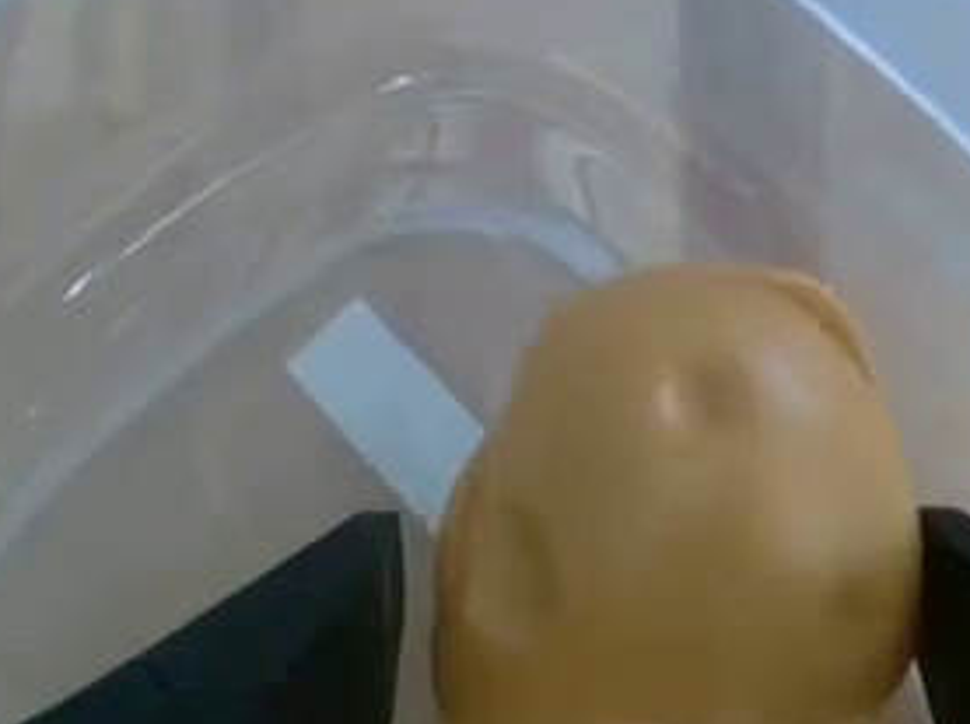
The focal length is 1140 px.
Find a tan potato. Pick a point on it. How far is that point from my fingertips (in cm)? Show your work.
Where the fingertips would meet: at (666, 559), depth: about 10.9 cm
Tan potato: at (684, 536), depth: about 8.9 cm
Ahead = object depth - fingertip depth = 8.9 - 10.9 = -2.0 cm
Right of the fingertips: about -0.1 cm
Down from the fingertips: about -0.5 cm
Straight-line distance = sqrt(ahead^2 + right^2 + down^2) = sqrt((-2.0)^2 + (-0.1)^2 + (-0.5)^2) = 2.1 cm
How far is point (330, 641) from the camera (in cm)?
8.2
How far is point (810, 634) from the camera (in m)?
0.09
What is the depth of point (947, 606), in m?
0.10
